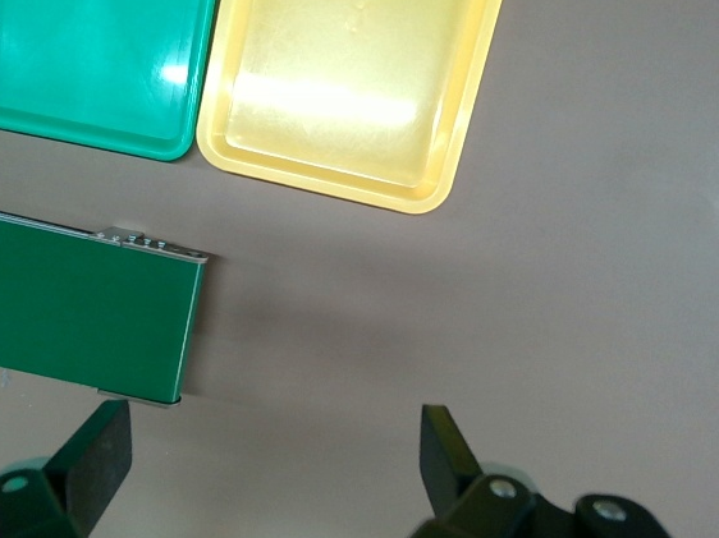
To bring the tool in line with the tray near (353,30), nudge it right.
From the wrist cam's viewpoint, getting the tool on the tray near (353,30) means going up.
